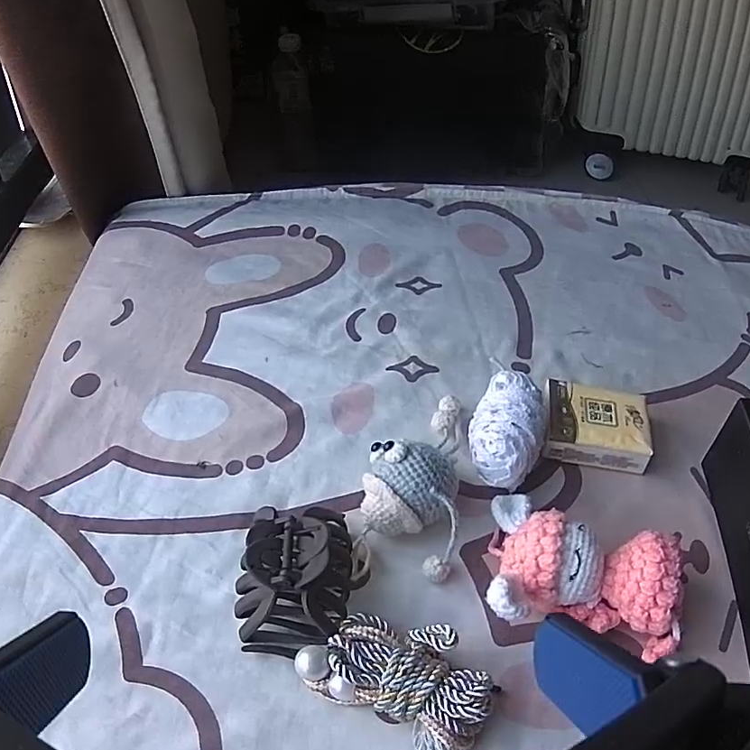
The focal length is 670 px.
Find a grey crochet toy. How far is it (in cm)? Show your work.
Location: (411, 486)
Edges: (362, 487), (456, 489)
Size in pixels = √((456 - 362)² + (489 - 487)²) = 94 px
Real size ≈ 5.4 cm
Distance from the camera = focal length × real size / size in pixels = 670 × 5.4 / 94 = 38.5 cm
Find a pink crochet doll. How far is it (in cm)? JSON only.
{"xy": [550, 562], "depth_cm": 33.0}
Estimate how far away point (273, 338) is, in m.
0.515
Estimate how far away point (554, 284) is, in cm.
53.9
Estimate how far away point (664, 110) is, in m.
0.856
